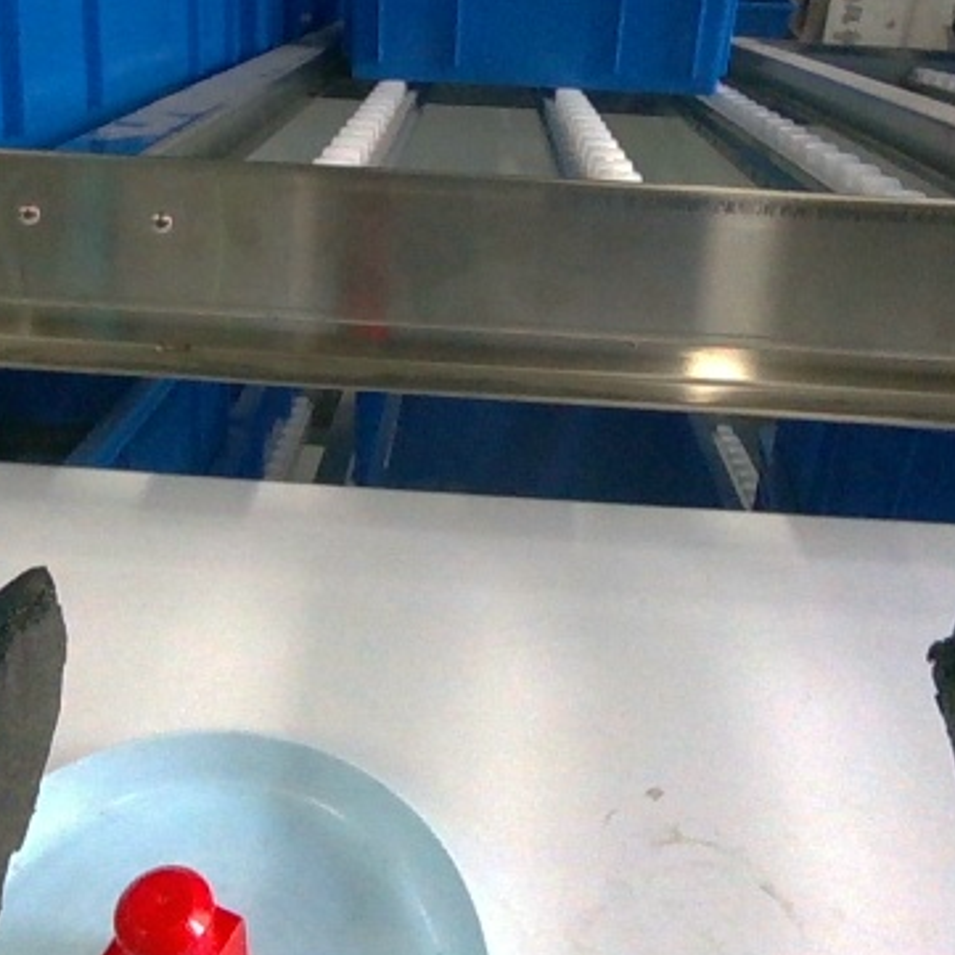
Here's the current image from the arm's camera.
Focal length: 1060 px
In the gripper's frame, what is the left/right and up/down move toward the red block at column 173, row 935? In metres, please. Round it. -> It's 0.07 metres left and 0.19 metres down in the gripper's frame.
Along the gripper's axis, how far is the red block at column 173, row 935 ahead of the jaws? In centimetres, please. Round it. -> About 9 centimetres along the axis.
